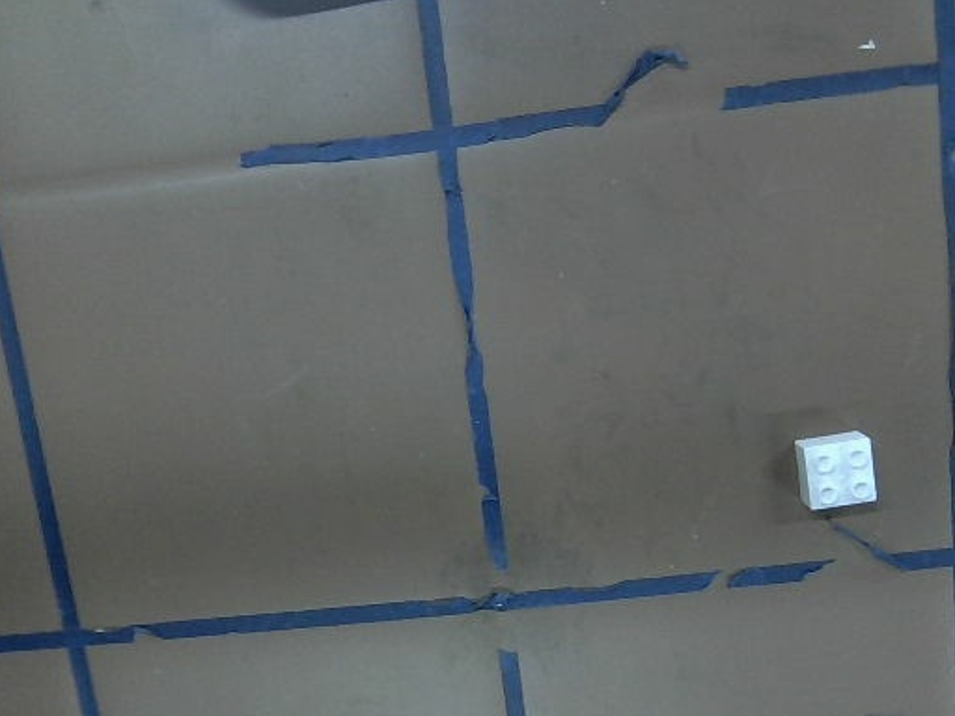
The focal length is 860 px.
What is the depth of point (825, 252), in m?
0.421
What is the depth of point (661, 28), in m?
0.406
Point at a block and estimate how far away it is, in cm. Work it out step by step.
Pixel: (836, 476)
Opposite edges: (799, 475), (872, 465)
Size in pixels = √((872 − 799)² + (475 − 465)²) = 74 px
Actual size ≈ 3.4 cm
Distance = focal length × actual size / size in pixels = 860 × 3.4 / 74 = 39.5 cm
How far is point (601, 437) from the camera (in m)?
0.443
